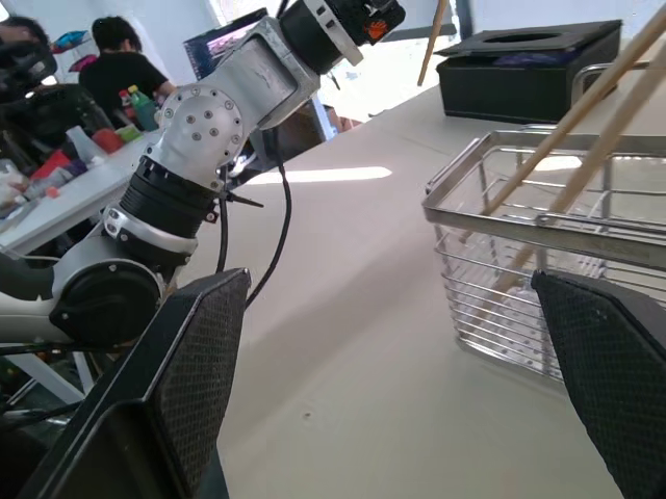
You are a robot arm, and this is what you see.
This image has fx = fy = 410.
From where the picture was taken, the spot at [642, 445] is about 2.5 inches away.
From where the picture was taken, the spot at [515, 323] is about 11.4 inches away.
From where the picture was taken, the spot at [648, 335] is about 2.5 inches away.
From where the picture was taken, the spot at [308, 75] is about 11.4 inches away.
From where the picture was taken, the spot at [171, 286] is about 12.8 inches away.
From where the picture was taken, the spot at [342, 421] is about 11.6 inches away.
